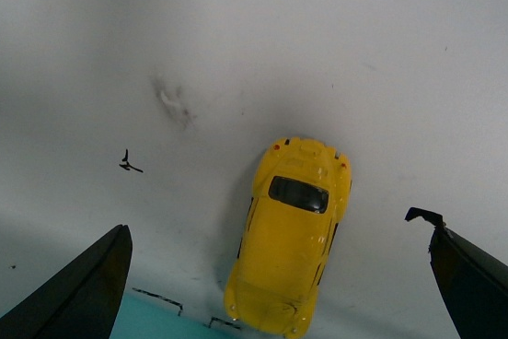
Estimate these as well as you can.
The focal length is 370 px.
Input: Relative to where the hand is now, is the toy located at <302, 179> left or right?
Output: right
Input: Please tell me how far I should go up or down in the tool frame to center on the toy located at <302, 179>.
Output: 1.0in down
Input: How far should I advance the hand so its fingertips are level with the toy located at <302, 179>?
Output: 2.4in
